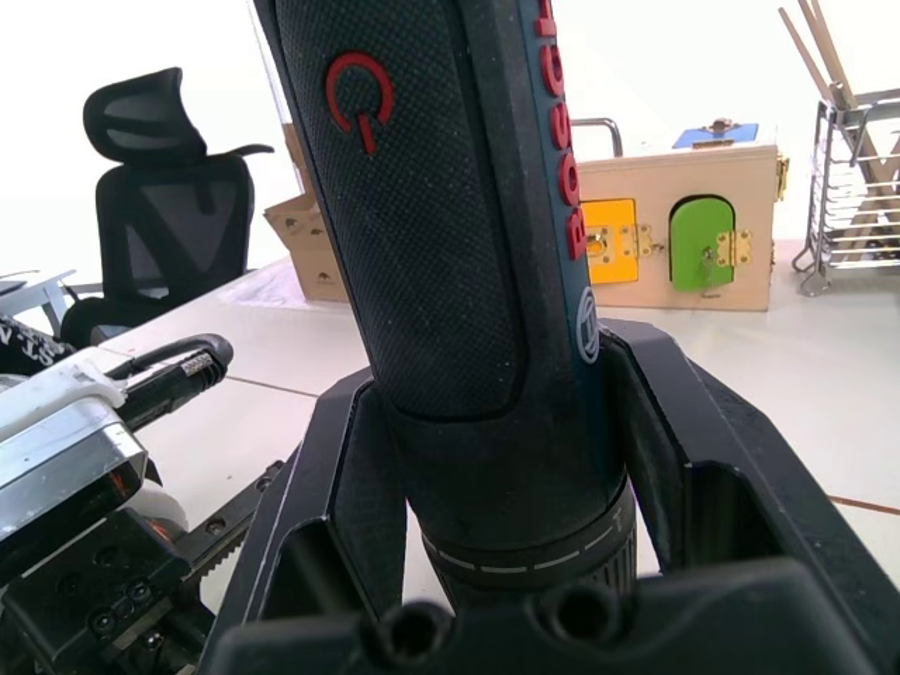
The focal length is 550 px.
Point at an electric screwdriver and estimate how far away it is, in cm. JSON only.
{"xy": [429, 111], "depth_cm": 6.1}
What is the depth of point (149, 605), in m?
0.139
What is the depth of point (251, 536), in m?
0.063
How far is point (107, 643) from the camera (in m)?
0.133
